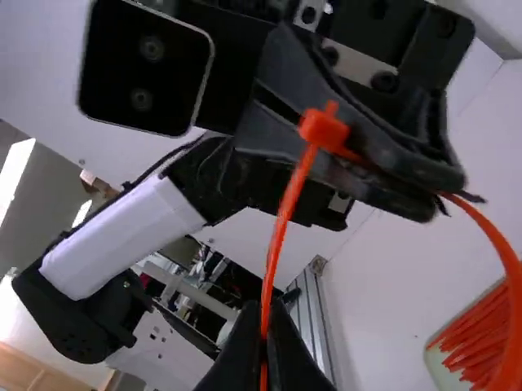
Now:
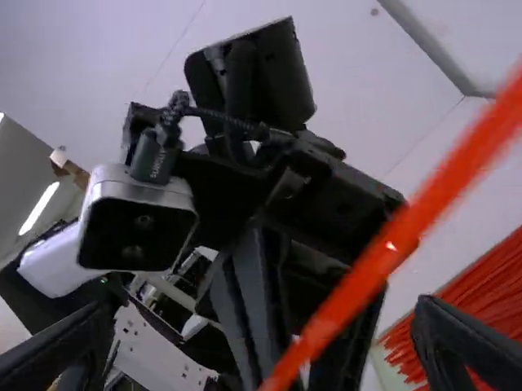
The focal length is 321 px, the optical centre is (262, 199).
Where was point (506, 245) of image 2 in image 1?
out of view
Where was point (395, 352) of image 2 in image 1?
[454, 355]
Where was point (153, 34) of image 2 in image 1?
hidden
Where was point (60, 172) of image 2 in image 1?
[91, 189]
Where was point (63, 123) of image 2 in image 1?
[81, 137]
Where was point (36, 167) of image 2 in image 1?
[69, 187]
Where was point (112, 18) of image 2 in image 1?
hidden
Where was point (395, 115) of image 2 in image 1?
hidden
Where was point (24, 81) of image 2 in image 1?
[40, 100]
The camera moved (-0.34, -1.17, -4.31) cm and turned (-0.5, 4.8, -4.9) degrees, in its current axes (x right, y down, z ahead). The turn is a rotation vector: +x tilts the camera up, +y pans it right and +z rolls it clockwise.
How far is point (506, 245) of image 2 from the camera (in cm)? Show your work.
Same point in image 1: out of view, so can't triangulate
Depth by eye ≈ 44.0 cm
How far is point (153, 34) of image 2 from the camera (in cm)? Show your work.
Same point in image 1: hidden, so can't triangulate
Depth by eye ≈ 71.3 cm
